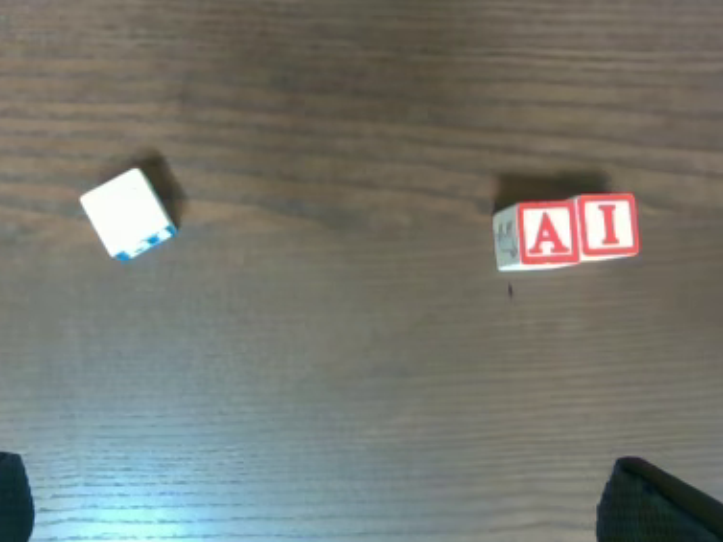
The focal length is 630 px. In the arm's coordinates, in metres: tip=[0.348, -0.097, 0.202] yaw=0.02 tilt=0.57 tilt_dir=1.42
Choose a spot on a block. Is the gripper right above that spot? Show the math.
Block: pixel (123, 207)
Going straight down, the gripper lands at: (260, 383)
Error right in the picture ≈ -0.062 m
Error up in the picture ≈ 0.079 m
Picture right, in the arm's axes = (cos(yaw), sin(yaw)) = (cos(0.02), sin(0.02)) = (1.000, 0.020)
Picture up, in the arm's axes = (-sin(yaw), cos(yaw)) = (-0.020, 1.000)
Move = error right · picture right + error up · picture up = -0.062 · (1.000, 0.020) + 0.079 · (-0.020, 1.000) = (-0.064, 0.078) m
Goal = tip + move = (0.348, -0.097) + (-0.064, 0.078) = (0.284, -0.019) m
Length of the move = √((-0.064)² + 0.078²) = 0.101 m
Lined up (within 0.02 m)? 0.101 ≥ 0.02, so no
